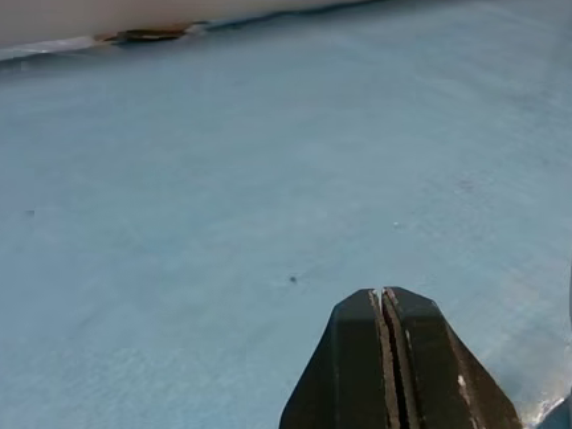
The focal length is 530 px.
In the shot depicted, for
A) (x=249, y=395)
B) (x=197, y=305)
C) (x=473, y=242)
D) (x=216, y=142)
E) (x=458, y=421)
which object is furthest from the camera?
(x=216, y=142)

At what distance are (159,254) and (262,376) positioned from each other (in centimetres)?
8.6

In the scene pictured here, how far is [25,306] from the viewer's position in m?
0.230

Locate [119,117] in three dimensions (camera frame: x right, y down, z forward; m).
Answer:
(-0.113, -0.066, 0.369)

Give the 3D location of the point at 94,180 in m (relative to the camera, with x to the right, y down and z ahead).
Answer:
(-0.108, -0.019, 0.306)

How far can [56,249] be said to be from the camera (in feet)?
0.852

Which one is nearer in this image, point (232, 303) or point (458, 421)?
point (458, 421)

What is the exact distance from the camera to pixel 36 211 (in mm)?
282

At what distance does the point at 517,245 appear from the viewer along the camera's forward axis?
0.884ft

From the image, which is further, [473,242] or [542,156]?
[542,156]

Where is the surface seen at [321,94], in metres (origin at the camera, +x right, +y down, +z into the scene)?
(0.028, -0.093, 0.411)

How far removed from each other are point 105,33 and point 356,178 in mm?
353

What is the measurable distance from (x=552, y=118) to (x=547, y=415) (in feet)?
0.915

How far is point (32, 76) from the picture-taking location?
0.419 m

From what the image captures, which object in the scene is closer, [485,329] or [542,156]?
[485,329]

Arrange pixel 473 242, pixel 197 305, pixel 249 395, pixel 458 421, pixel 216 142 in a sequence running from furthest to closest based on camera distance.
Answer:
pixel 216 142
pixel 473 242
pixel 197 305
pixel 249 395
pixel 458 421

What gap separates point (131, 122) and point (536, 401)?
296 millimetres

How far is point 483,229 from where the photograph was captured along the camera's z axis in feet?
0.915

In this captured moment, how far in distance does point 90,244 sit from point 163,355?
81 mm

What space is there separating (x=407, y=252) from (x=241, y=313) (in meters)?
0.091

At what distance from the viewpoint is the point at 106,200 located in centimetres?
29.1

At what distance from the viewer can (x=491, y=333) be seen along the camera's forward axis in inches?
8.78

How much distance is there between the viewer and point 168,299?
0.235 meters
